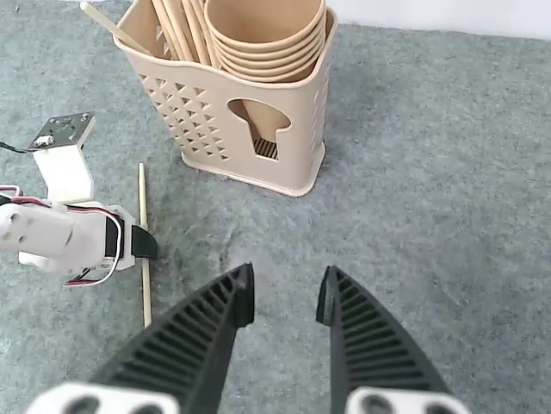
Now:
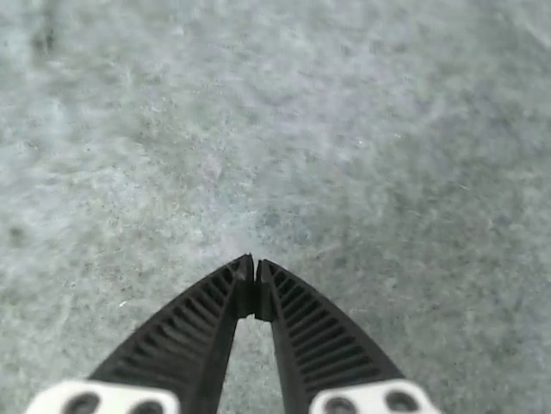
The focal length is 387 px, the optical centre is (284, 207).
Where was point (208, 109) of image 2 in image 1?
[296, 303]
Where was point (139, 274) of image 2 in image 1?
[251, 382]
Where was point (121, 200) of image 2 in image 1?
[248, 341]
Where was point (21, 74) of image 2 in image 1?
[210, 270]
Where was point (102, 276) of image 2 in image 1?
[232, 379]
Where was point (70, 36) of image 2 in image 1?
[236, 256]
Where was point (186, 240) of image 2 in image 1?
[276, 368]
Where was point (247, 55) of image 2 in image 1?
[318, 280]
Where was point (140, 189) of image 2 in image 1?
[258, 337]
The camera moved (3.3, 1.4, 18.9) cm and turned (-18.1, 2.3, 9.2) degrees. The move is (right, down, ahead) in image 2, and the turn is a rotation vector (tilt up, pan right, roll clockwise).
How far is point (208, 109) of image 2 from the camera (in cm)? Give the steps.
Match in image 1: (296, 303)
Lens distortion: small
Without the rotation = (296, 303) rotated by (18.1, -2.3, -9.2) degrees = (285, 177)
Disparity in x = 285 - 208 = 77 px
Pixels from centre = 285 - 284 = 1 px
Depth = (focal length × move right - pixels from centre × move ahead) / disparity = (387 × 3.3 - 1 × 18.9) / 77 = (1277.1 - 18.9) / 77 = 1258.2 / 77 = 16.3 cm
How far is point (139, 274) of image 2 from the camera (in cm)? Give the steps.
Match in image 1: (251, 382)
Lens distortion: small
Without the rotation = (251, 382) rotated by (18.1, -2.3, -9.2) degrees = (255, 254)
Disparity in x = 255 - 139 = 116 px
Pixels from centre = 255 - 284 = -29 px
Depth = (focal length × move right - pixels from centre × move ahead) / disparity = (387 × 3.3 - (-29) × 18.9) / 116 = (1277.1 - (-548.1)) / 116 = 1825.2 / 116 = 15.7 cm
